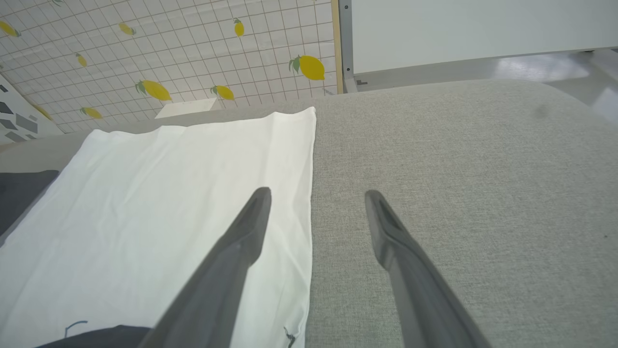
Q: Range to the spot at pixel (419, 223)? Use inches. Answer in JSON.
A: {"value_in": 7.5}
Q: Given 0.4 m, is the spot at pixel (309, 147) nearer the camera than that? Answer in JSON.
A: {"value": true}
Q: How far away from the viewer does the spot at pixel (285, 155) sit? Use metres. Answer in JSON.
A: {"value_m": 0.263}
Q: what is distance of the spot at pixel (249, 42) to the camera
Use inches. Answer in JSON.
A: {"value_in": 28.3}
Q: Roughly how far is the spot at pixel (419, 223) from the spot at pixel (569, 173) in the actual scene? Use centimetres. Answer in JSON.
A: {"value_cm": 15.9}
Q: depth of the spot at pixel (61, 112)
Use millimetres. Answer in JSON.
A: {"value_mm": 924}
